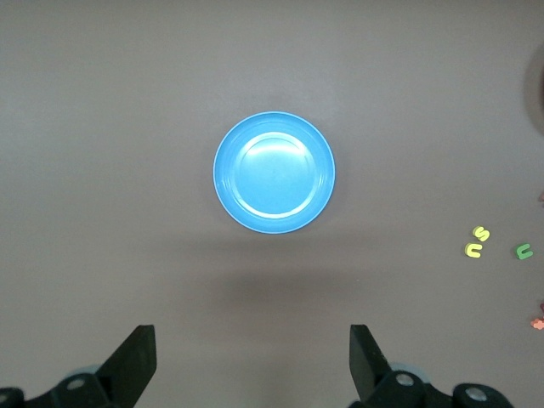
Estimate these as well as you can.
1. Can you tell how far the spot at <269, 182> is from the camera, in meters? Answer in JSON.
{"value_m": 0.553}
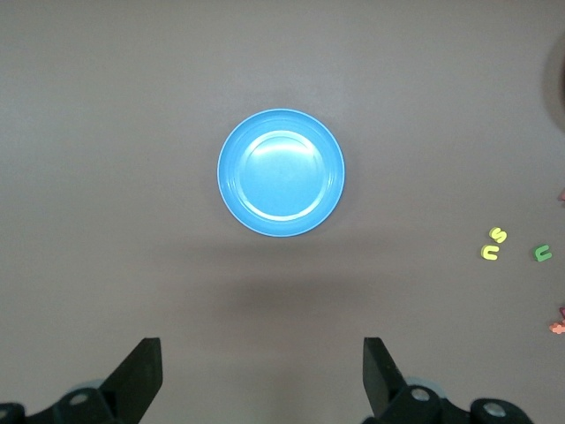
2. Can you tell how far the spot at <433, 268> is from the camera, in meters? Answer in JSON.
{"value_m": 0.569}
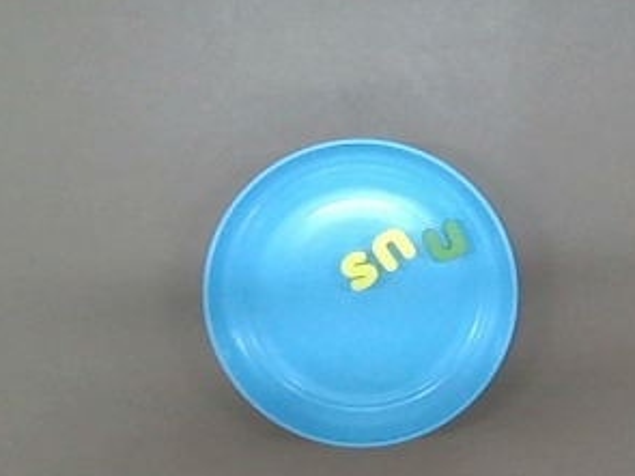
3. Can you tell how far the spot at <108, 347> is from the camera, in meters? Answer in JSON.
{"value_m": 0.564}
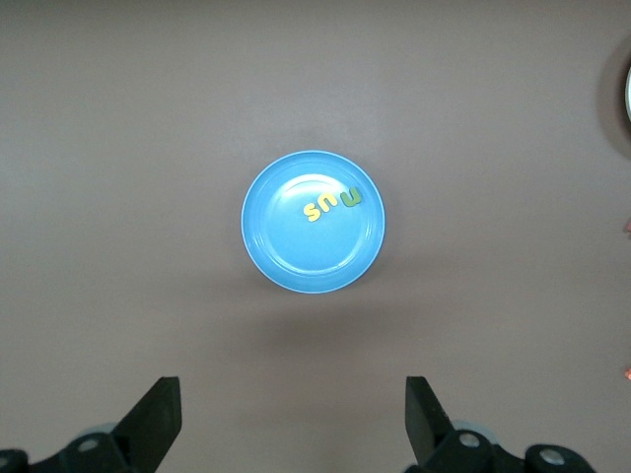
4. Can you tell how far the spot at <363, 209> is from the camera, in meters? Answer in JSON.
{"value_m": 0.537}
